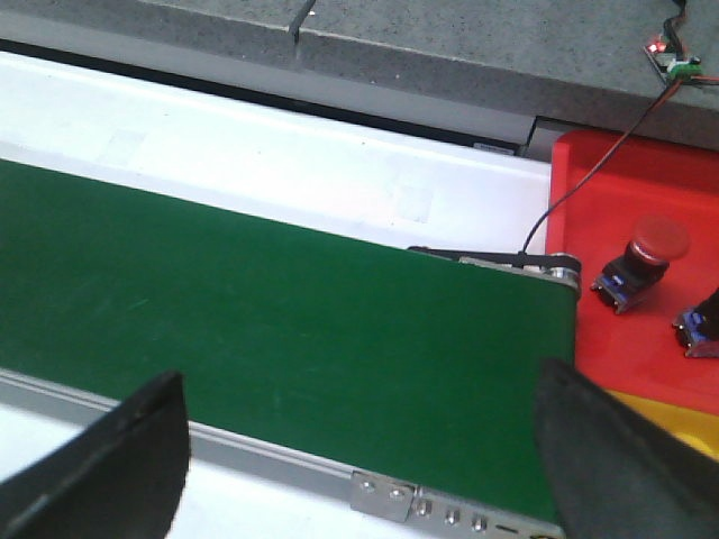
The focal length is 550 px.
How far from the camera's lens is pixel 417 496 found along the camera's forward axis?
0.918 ft

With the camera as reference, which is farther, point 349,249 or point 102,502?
point 349,249

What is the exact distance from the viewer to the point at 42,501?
0.070m

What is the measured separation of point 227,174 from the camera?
0.506 m

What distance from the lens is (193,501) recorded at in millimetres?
337

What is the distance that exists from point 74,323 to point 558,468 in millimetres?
302

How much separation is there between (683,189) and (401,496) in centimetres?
39.6

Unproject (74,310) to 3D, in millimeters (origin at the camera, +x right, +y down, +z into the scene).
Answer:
(-168, 32, 333)

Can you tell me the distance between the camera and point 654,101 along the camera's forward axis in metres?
0.437

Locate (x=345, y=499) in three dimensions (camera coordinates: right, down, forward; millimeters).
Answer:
(-6, 147, 337)

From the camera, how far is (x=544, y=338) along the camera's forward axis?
0.333 m

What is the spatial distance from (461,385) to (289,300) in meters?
0.114

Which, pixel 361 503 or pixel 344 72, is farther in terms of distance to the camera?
pixel 344 72

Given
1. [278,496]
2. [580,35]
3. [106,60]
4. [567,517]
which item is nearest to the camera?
[567,517]

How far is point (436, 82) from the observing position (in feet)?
1.568

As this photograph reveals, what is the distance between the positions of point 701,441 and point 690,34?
13.81 inches

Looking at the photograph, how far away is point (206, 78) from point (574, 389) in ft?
1.772

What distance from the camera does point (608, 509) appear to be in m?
0.086

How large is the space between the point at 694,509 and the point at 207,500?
1.066 ft

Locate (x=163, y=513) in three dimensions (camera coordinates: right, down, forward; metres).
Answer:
(-0.034, 0.046, 0.100)

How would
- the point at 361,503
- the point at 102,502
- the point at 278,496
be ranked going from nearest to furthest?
the point at 102,502 < the point at 361,503 < the point at 278,496

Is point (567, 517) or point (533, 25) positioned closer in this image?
point (567, 517)

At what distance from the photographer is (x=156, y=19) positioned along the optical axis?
0.503m
